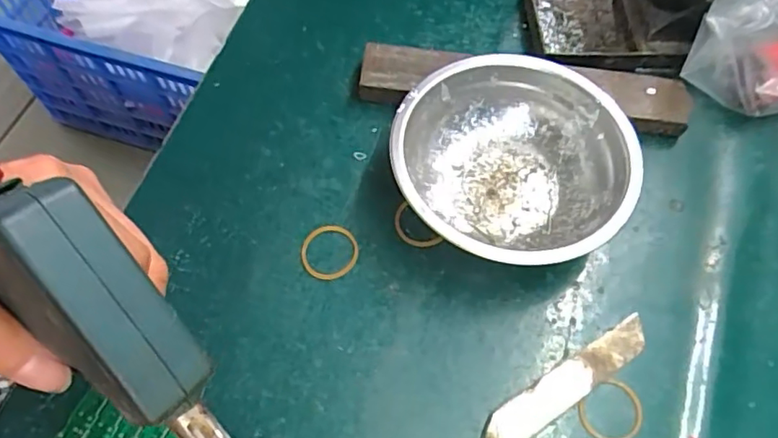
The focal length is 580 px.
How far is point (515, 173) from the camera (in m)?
0.30
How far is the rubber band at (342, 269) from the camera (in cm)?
31.5
